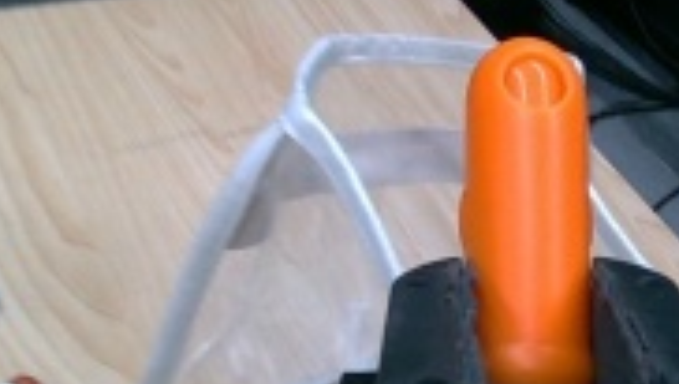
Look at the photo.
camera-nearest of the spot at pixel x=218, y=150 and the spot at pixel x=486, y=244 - The spot at pixel x=486, y=244
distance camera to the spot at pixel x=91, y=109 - 53.2 centimetres
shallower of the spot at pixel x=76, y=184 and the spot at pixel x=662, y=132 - The spot at pixel x=76, y=184
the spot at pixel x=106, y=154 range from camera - 50.6 centimetres
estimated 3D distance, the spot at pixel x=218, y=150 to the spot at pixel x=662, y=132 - 143.8 centimetres
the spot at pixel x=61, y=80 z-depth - 54.6 centimetres
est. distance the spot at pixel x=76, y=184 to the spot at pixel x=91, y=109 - 6.5 centimetres
